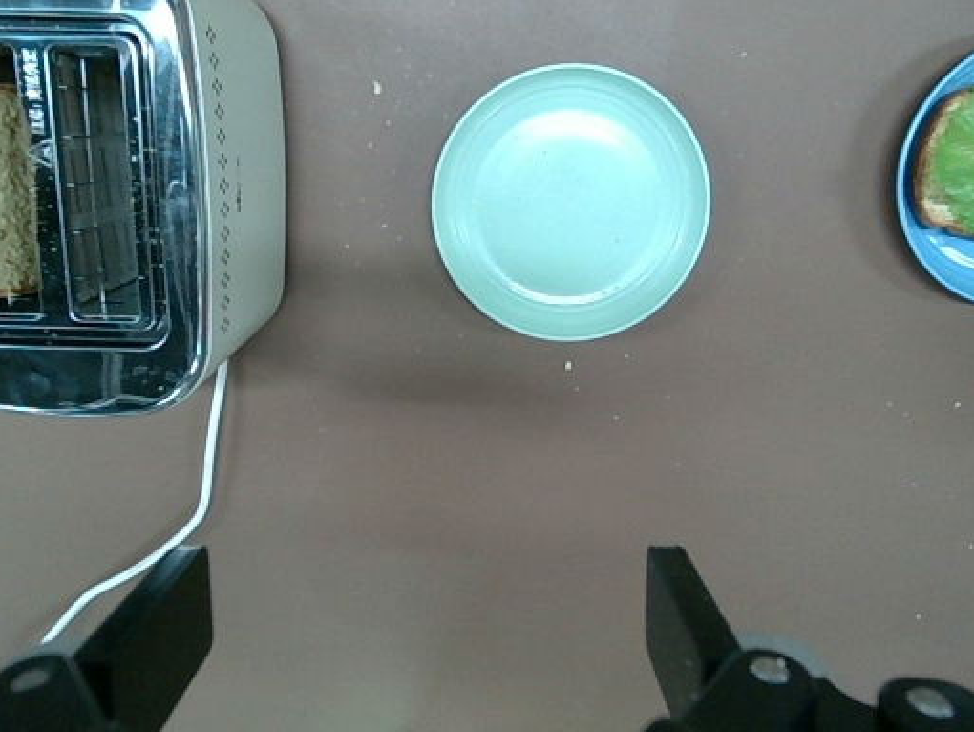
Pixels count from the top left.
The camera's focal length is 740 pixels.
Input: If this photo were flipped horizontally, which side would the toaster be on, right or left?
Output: Right
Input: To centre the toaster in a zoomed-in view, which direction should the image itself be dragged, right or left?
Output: Right
